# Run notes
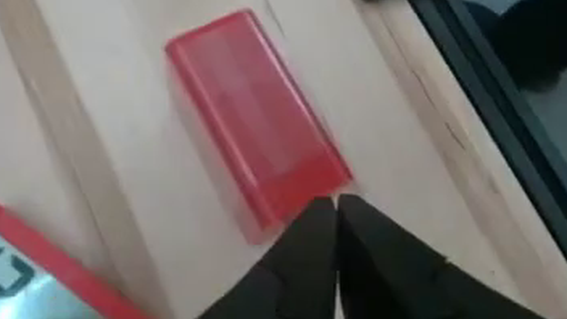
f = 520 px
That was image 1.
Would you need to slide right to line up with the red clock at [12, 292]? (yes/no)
no

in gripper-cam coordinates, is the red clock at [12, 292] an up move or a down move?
down

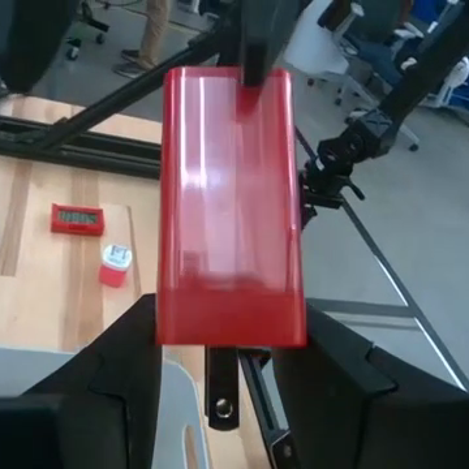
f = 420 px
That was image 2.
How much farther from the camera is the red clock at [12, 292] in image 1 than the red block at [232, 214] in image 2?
69 millimetres

